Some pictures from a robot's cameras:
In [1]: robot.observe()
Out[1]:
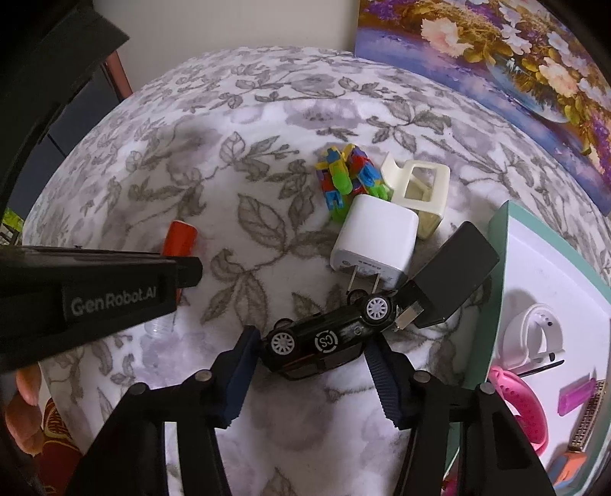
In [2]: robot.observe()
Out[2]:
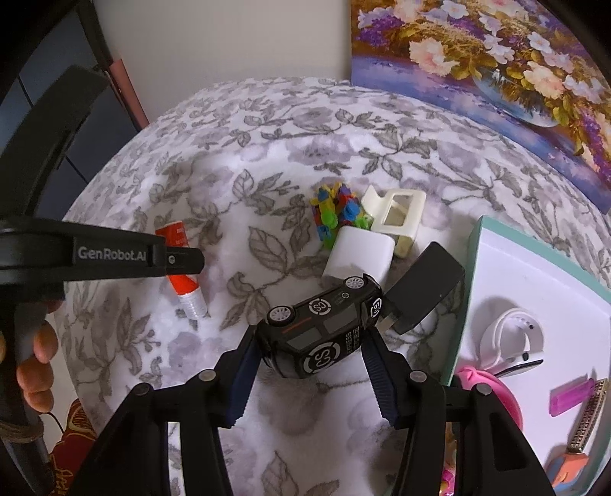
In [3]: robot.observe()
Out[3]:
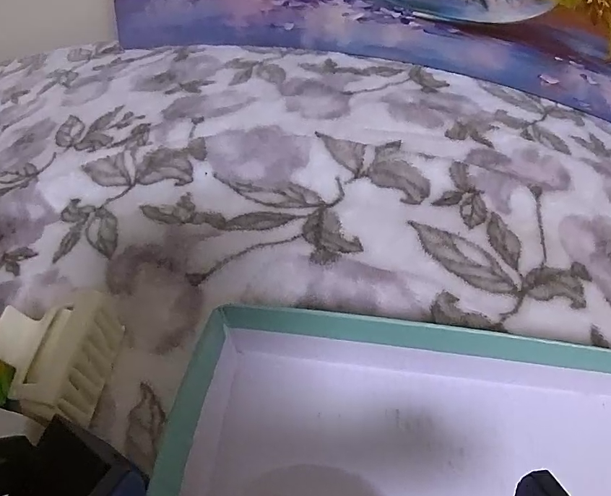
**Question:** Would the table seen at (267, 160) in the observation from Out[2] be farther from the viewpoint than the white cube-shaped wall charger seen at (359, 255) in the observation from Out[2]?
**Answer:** Yes.

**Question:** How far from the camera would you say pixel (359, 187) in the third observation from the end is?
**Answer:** 13 cm.

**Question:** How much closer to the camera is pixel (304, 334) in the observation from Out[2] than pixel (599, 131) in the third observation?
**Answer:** 20 cm.

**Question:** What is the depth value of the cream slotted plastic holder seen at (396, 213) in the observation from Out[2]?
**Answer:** 16 cm.

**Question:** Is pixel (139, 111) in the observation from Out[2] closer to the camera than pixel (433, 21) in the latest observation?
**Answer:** No.

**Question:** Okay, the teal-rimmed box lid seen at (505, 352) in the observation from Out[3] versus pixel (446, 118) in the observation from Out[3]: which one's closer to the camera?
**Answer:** The teal-rimmed box lid seen at (505, 352) in the observation from Out[3].

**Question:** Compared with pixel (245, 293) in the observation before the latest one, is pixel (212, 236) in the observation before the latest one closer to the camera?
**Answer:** No.

